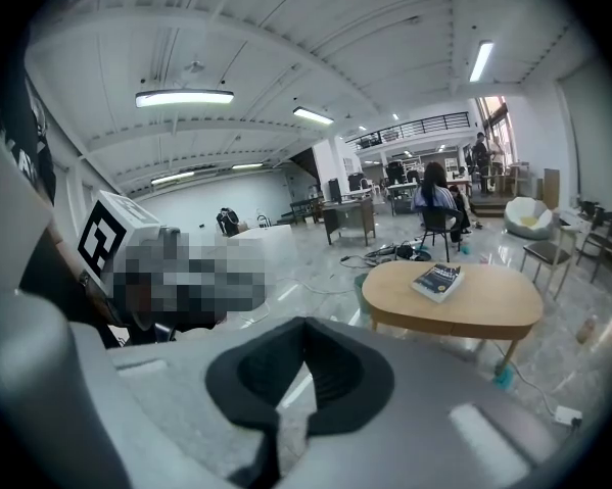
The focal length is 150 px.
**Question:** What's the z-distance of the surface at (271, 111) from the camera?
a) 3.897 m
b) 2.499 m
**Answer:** b

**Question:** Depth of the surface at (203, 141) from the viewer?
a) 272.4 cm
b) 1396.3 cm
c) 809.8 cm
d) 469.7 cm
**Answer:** a

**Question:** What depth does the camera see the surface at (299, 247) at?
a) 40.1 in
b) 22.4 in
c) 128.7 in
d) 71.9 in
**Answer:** c

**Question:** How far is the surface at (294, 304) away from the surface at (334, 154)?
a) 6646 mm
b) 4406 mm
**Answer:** b

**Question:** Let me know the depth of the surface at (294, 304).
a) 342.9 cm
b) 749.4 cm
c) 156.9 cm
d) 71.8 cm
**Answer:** c

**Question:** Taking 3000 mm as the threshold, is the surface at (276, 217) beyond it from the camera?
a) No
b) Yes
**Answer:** b

